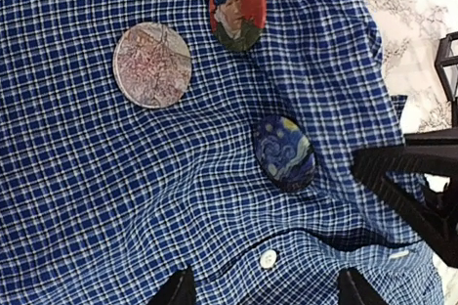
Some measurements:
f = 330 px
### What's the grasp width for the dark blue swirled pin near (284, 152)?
Somewhere near 4.6 cm.

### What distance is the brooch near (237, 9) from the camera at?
Around 16.7 cm.

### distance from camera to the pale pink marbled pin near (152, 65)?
About 16.0 cm.

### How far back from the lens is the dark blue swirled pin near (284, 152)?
Its depth is about 18.3 cm.

